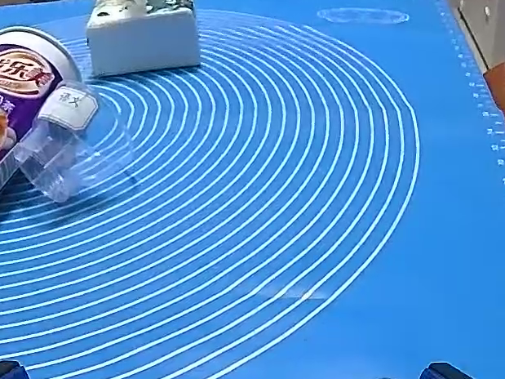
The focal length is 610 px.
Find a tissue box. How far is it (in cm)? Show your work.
Location: (160, 38)
Edge pixels: (86, 31), (195, 18)
Size in pixels = sqrt((195 - 86)^2 + (31 - 18)^2) = 110 px
Actual size: about 8.7 cm
Distance from the camera = focal length * actual size / size in pixels = 610 * 8.7 / 110 = 48.2 cm
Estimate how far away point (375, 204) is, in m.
0.318
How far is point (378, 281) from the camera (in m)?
0.271
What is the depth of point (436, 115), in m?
0.392
